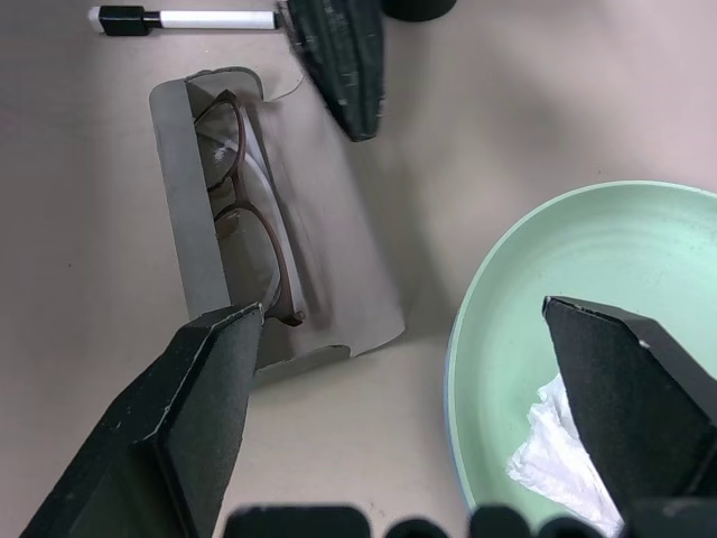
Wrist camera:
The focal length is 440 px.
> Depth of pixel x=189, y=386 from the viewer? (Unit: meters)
roughly 0.064 meters
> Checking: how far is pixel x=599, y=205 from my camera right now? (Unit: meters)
roughly 0.172 meters
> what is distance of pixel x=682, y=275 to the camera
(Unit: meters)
roughly 0.179 meters
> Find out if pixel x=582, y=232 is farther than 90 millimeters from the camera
yes
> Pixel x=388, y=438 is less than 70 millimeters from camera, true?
no
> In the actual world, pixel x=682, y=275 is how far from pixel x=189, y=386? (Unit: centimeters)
roughly 19.8 centimeters
